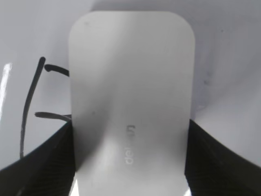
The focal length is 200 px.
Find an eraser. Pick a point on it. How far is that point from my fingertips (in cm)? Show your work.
Where the fingertips would meet: at (129, 132), depth ≈ 12.1 cm
Eraser: at (130, 102), depth ≈ 9.6 cm
Forward = object depth − fingertip depth = 9.6 − 12.1 = -2.5 cm
Right of the fingertips ≈ 0.1 cm
Down from the fingertips ≈ -2.0 cm
Straight-line distance = √(forward² + right² + down²) = √((-2.5)² + 0.1² + (-2.0)²) = 3.2 cm
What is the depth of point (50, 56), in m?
0.135
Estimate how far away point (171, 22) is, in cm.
9.0
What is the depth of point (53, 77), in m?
0.139
